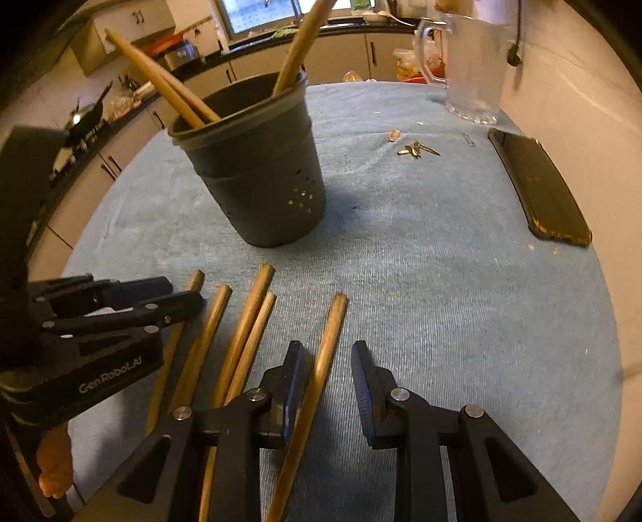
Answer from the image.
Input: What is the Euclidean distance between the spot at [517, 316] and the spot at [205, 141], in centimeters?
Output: 19.5cm or so.
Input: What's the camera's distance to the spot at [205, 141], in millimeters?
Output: Roughly 90mm.
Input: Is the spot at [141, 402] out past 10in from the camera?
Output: No.
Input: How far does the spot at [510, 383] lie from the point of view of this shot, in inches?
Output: About 4.0in from the camera.
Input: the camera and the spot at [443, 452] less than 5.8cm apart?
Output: No.
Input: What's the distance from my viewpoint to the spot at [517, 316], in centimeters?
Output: Depth: 11.7cm.
